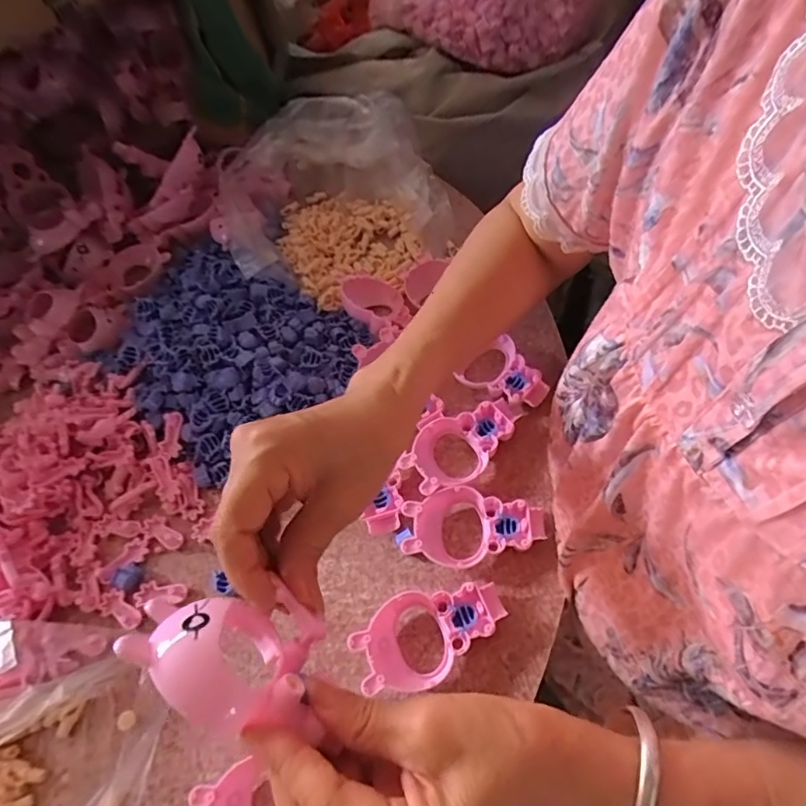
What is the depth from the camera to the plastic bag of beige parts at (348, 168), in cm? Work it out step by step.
Edges: (211, 222), (455, 221)
Real size across the line of sight ≈ 25.5 cm
Size in pixels = √((455 − 211)² + (222 − 221)²) = 244 px
Focal length ≈ 500 px
Depth = focal length × real size / size in pixels = 500 × 25.5 / 244 = 52.3 cm
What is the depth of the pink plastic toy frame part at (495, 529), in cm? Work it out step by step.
Edges: (416, 505), (545, 538)
Real size across the line of sight ≈ 10.0 cm
Size in pixels = √((545 − 416)² + (538 − 505)²) = 133 px
Depth = focal length × real size / size in pixels = 500 × 10.0 / 133 = 37.6 cm
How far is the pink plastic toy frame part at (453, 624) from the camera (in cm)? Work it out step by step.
Edges: (350, 649), (503, 604)
Real size across the line of sight ≈ 11.0 cm
Size in pixels = √((503 − 350)² + (649 − 604)²) = 159 px
Depth = focal length × real size / size in pixels = 500 × 11.0 / 159 = 34.6 cm
